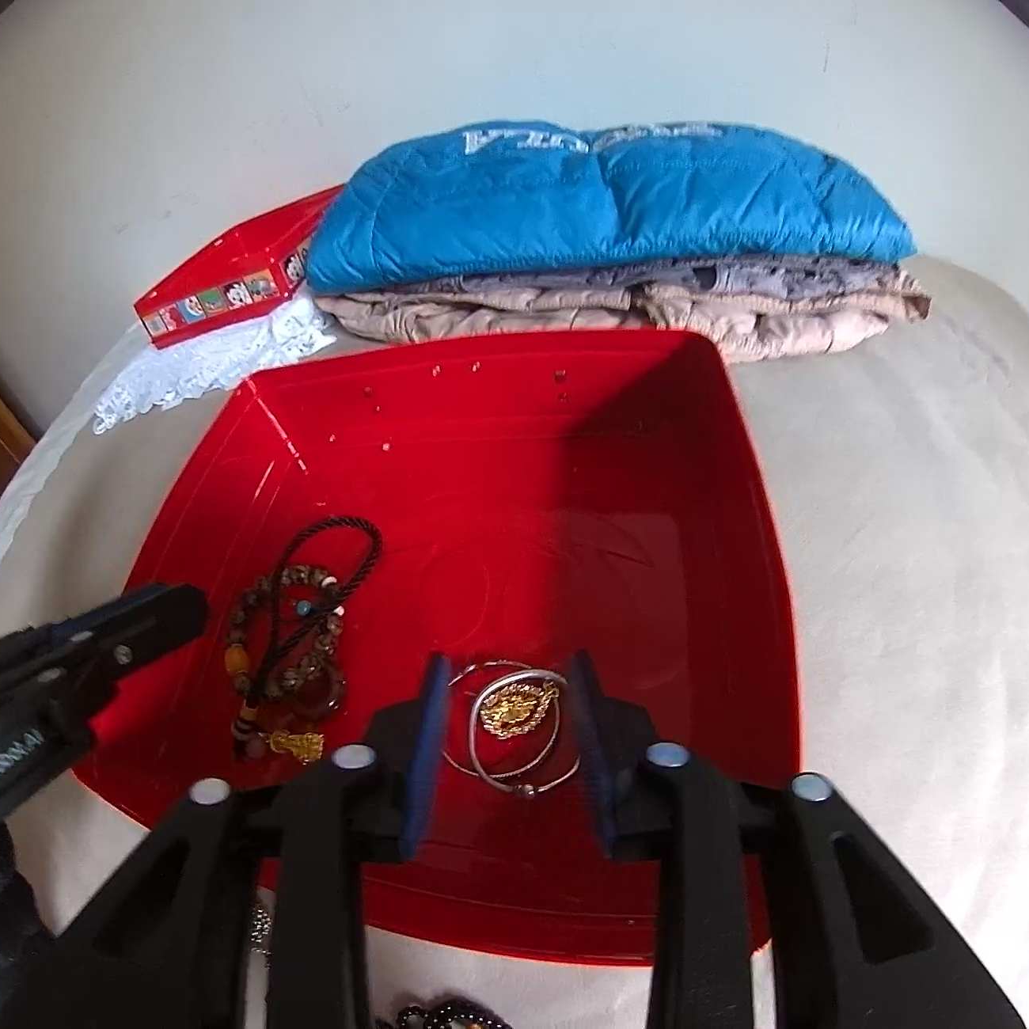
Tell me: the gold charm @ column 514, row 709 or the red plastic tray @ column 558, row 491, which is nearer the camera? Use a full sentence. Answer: Between the gold charm @ column 514, row 709 and the red plastic tray @ column 558, row 491, the lens is nearest to the gold charm.
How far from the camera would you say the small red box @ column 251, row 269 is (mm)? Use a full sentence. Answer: The estimated depth of the small red box @ column 251, row 269 from the camera is 364 mm.
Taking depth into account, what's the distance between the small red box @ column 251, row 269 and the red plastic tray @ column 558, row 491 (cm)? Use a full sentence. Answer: Measured in 3D, the distance from the small red box @ column 251, row 269 to the red plastic tray @ column 558, row 491 is 37.7 cm.
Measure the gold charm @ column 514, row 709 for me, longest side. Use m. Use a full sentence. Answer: Based on the photo, the length of the gold charm @ column 514, row 709 is estimated at 0.029 m.
